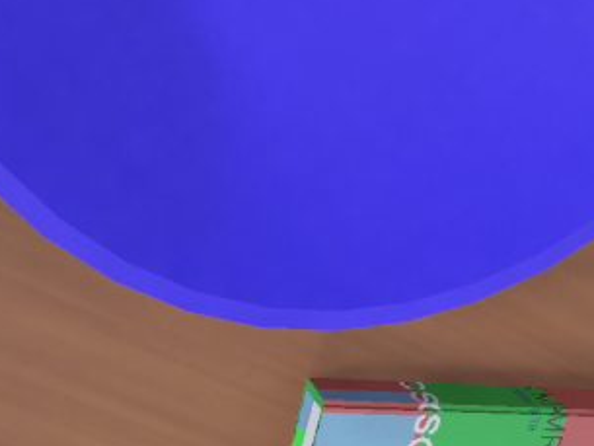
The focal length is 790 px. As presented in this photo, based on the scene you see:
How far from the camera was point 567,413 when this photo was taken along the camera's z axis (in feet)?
0.522

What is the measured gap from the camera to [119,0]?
11.0 centimetres

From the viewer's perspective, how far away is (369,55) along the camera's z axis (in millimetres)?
126

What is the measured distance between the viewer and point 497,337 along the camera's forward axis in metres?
0.158

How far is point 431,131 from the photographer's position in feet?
0.423

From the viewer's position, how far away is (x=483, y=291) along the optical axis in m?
0.119

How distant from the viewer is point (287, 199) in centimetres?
12.0
